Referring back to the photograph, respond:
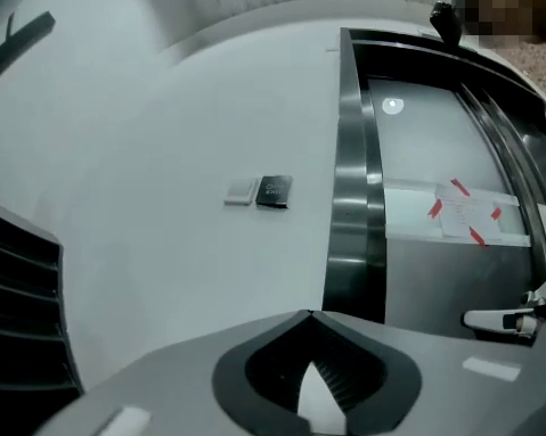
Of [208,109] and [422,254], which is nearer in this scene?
[422,254]

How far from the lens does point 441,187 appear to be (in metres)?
0.46

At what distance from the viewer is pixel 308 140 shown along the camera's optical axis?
50.4 cm

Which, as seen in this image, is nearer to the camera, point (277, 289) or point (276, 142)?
point (277, 289)

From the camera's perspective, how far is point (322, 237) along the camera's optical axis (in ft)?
1.21

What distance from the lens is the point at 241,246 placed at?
426 mm

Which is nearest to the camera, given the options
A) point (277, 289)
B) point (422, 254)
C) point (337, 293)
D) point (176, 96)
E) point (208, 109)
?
point (337, 293)

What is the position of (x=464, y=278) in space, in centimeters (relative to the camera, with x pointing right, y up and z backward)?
(60.4, -19.6, -32.2)

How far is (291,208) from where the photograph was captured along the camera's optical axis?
42.2cm

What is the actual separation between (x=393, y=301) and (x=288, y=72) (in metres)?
1.17

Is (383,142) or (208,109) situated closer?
(383,142)

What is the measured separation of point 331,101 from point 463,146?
0.70 m

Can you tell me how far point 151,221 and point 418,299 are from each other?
937 mm

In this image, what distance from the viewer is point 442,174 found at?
480mm

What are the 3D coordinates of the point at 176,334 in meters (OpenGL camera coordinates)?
(-0.269, -0.299, -0.388)

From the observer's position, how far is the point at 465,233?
0.37 metres

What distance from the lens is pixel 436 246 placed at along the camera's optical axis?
402 millimetres

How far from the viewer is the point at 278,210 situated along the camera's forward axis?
43.4cm

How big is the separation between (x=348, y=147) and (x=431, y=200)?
15.97 inches

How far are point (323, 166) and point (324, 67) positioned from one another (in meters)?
0.75

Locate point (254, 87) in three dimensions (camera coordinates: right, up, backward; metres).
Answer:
(-0.122, 0.688, -0.801)

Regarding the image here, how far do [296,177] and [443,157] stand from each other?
691mm

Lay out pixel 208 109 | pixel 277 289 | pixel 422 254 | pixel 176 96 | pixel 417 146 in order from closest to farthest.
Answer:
pixel 277 289
pixel 422 254
pixel 417 146
pixel 208 109
pixel 176 96
